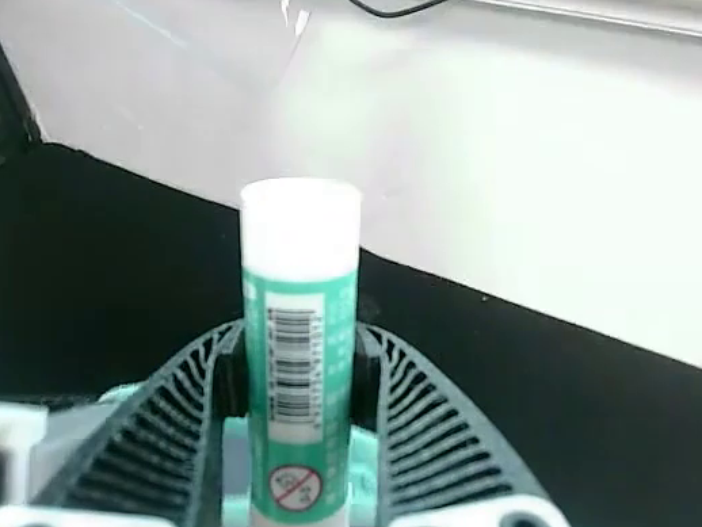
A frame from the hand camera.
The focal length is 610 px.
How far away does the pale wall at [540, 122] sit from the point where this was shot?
15.0 inches
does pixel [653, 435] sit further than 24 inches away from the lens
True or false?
false
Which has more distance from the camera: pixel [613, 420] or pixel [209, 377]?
pixel [613, 420]
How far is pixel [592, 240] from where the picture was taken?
16.4 inches
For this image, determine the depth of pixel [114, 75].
22.2 inches
